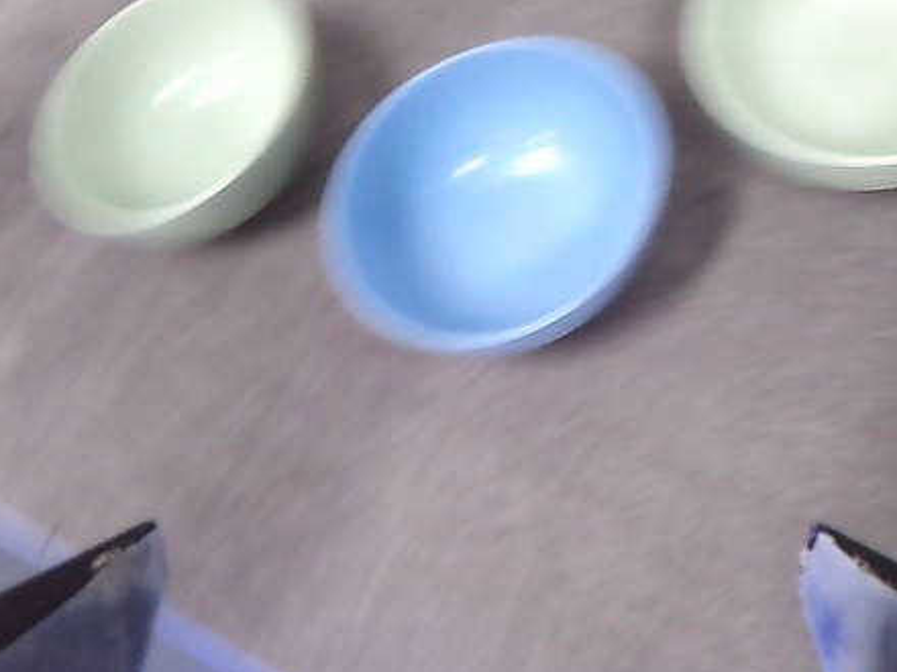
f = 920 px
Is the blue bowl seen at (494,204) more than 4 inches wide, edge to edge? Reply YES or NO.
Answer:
YES
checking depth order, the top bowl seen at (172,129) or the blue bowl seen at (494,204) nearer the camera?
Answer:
blue bowl
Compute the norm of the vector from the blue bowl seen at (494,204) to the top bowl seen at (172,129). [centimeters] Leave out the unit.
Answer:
19
